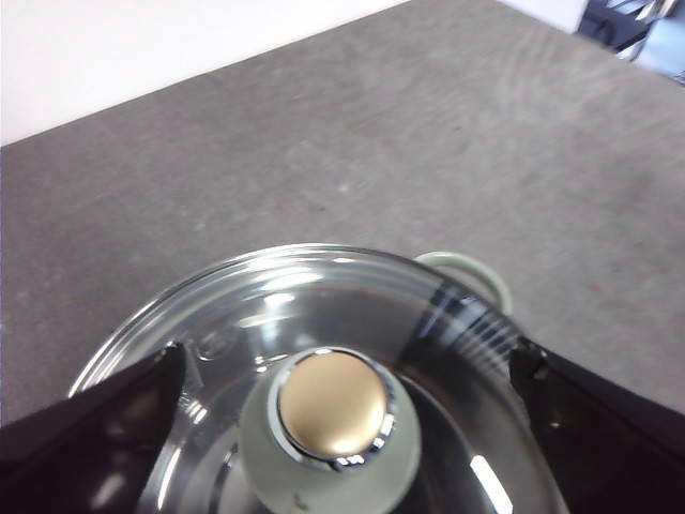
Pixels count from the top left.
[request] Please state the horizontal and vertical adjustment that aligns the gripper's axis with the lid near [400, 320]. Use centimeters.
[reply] right 3.0cm, down 6.4cm
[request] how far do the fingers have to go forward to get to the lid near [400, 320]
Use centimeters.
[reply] 14.1cm
